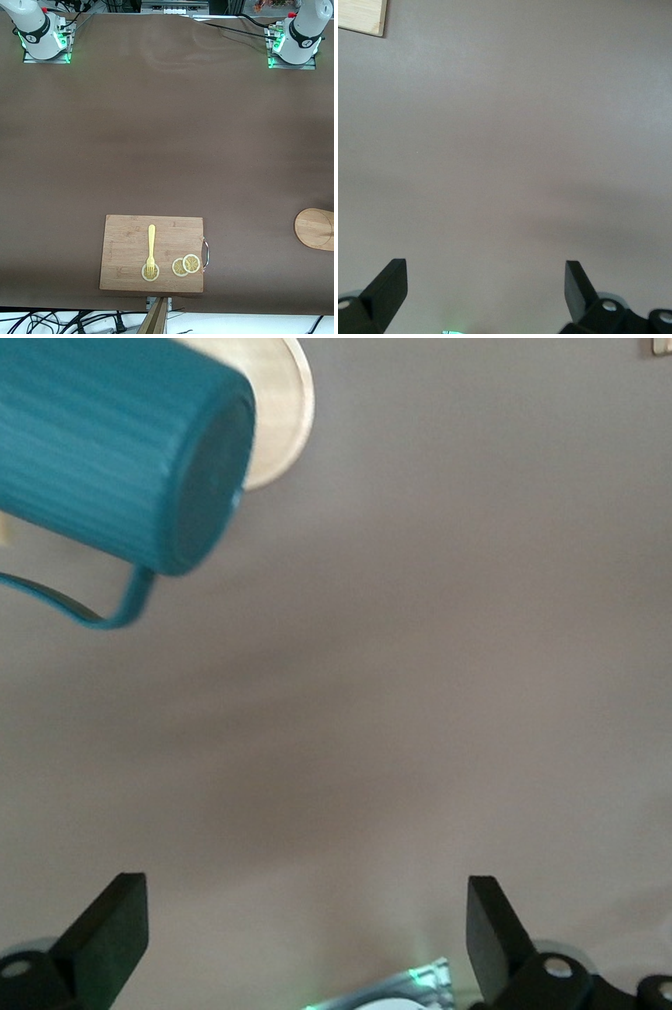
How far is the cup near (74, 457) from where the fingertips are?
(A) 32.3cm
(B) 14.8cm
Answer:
B
